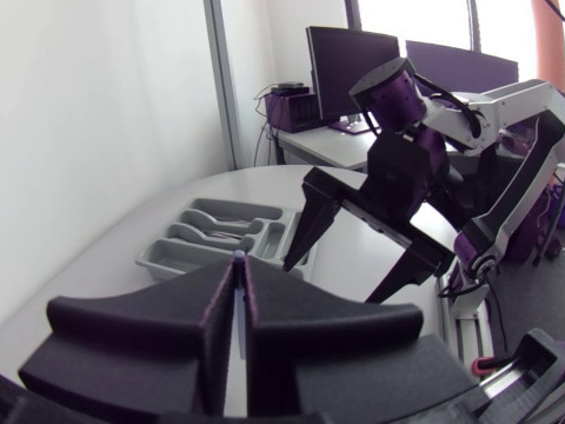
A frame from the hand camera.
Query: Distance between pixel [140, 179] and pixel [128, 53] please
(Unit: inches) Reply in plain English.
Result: The estimated distance from pixel [128, 53] to pixel [140, 179] is 17.7 inches.
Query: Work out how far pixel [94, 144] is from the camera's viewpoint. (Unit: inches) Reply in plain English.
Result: Pixel [94, 144] is at a depth of 24.5 inches.
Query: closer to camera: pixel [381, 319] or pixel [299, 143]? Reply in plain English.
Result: Measured from the camera, the closer of pixel [381, 319] and pixel [299, 143] is pixel [381, 319].
